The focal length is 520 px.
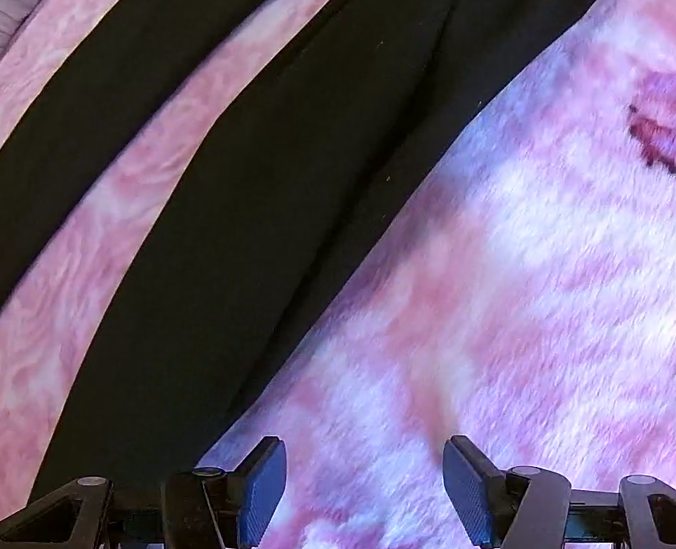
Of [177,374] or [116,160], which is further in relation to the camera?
[116,160]

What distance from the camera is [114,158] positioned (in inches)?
12.91

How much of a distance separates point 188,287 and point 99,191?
0.467 ft

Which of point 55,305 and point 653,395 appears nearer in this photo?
point 653,395

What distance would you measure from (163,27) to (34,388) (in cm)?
26.9

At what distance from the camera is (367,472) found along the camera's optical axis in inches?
7.07

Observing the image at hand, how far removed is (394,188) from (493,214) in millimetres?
41

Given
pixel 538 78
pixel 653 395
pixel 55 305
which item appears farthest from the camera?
pixel 55 305

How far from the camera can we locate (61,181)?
34.3cm

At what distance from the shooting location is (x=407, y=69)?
0.213m

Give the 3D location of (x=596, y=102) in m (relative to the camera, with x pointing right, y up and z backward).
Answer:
(0.102, 0.071, -0.182)

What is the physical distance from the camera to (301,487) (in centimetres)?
19.0

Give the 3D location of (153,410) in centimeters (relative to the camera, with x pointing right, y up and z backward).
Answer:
(-8.5, -6.1, -22.5)

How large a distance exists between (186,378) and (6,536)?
159 mm

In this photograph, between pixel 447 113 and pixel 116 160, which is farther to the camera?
pixel 116 160

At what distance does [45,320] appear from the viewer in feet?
1.006

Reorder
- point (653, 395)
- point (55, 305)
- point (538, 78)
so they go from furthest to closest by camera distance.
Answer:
point (55, 305)
point (538, 78)
point (653, 395)

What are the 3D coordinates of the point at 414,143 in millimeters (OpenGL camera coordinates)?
(31, 53, -205)

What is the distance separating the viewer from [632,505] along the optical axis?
0.069 m

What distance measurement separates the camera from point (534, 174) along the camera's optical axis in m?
0.185

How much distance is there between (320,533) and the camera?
18.1cm

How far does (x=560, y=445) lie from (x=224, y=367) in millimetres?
137
